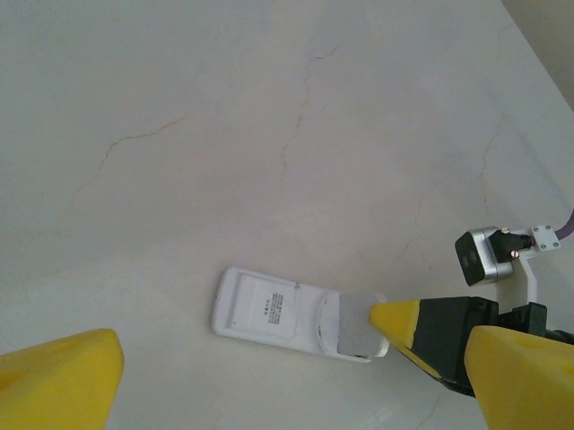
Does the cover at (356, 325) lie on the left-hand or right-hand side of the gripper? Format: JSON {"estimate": "right"}
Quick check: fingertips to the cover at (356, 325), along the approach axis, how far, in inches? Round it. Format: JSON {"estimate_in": 6}
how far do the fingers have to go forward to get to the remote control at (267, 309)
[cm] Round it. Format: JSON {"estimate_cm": 16}
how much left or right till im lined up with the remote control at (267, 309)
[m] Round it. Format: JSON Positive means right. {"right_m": -0.02}
